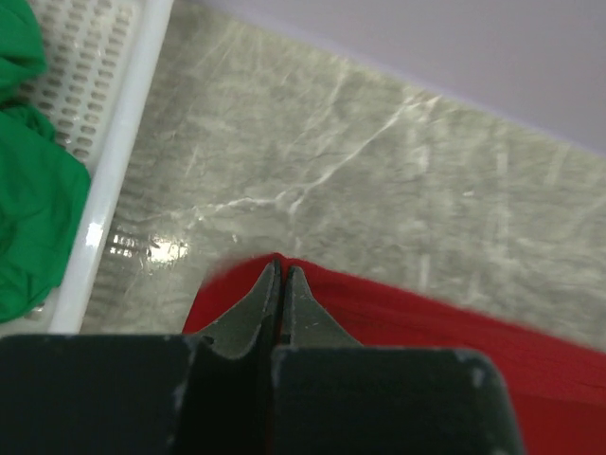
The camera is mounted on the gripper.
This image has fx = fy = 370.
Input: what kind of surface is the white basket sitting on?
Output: Grey marble-look surface with pale veins
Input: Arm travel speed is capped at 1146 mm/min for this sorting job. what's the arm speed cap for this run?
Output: The arm speed is capped at 1146 mm/min.
Input: Along the viewing direction, how far away is the point located at (28,190) in metres? Just the number.
Output: 0.229
Input: Measure the straight-line distance from the point located at (28,190) to the surface at (306,354). Measure in metres. Just the number.
Output: 0.263
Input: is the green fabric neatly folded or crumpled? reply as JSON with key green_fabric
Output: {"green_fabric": "crumpled"}
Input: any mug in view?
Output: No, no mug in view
